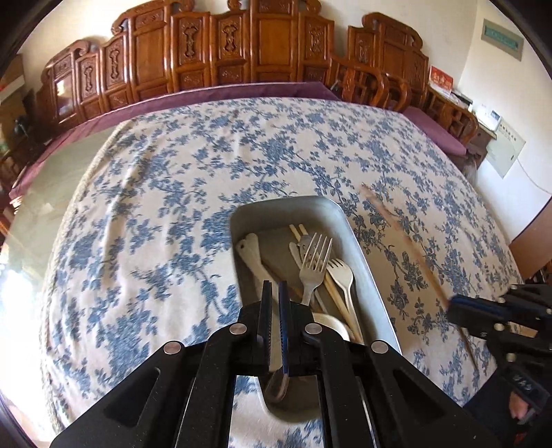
[request] Does the metal fork at x=312, y=265 lie beyond 13 centimetres of the camera? (Y/N)
[reply] Y.
[request] What depth does the camera see the grey metal tray at x=340, y=234 at (centimeters)? Round it. Leave out the unit.
[reply] 23
[request] For the log: distance between the metal fork at x=312, y=265 and the point at x=412, y=146 (centimeters)? Round it. Leave out the unit.
[reply] 49
[request] The tablecloth at x=155, y=207 is less than 69 centimetres from camera, true? (Y/N)
[reply] Y.
[request] Tell me the distance from the viewpoint to the point at x=318, y=247. (Unit: centimeters) Round it. Leave out the unit.
[reply] 25
